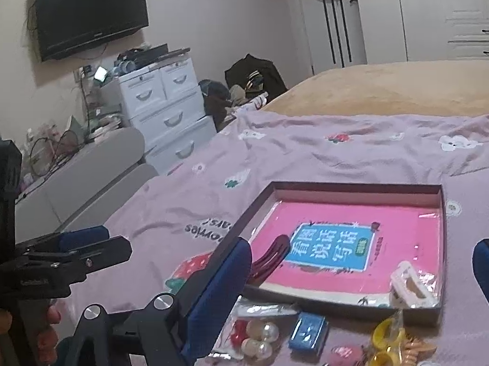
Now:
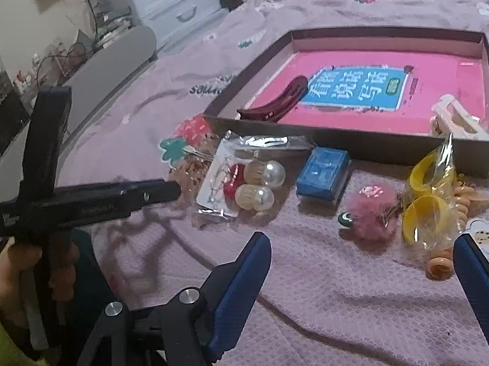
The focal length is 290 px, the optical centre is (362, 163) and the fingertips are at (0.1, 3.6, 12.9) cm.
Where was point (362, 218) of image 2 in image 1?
out of view
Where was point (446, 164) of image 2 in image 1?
[398, 328]
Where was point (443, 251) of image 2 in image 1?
out of view
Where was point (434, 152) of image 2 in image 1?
[390, 317]
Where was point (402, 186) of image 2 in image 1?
[368, 340]
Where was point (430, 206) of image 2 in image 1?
[386, 360]
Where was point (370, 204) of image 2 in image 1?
[343, 362]
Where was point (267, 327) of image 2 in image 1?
out of view
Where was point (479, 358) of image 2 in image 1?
out of view
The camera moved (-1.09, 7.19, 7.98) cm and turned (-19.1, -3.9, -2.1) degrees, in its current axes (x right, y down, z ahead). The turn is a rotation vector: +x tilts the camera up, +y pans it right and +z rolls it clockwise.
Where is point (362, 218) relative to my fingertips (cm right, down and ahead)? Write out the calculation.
In image 1: out of view, so can't triangulate
Depth by eye ≈ 18.8 cm
Right of the camera = (x - centre x) · depth / focal length = (362 - 362) · 18.8 / 290 = 0.0 cm
Down from the camera = (y - centre y) · depth / focal length = (218 - 163) · 18.8 / 290 = 3.6 cm
From the fingertips = (right, down, depth) - fingertips = (0.0, 3.6, 18.8) - (0.1, 3.6, 12.9) = (-0.1, 0.0, 5.9) cm
Is that point where the fingertips would close? no
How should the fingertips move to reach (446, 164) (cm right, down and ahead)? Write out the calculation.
In image 1: (398, 328)
Lens distortion: too large to triangulate
Depth by eye ≈ 20.0 cm
Right of the camera ≈ 6.0 cm
Down from the camera ≈ 0.1 cm
From the fingertips = (right, down, depth) - fingertips = (6.0, 0.1, 20.0) - (0.1, 3.6, 12.9) = (5.9, -3.5, 7.1) cm
Is that point where the fingertips would close? no
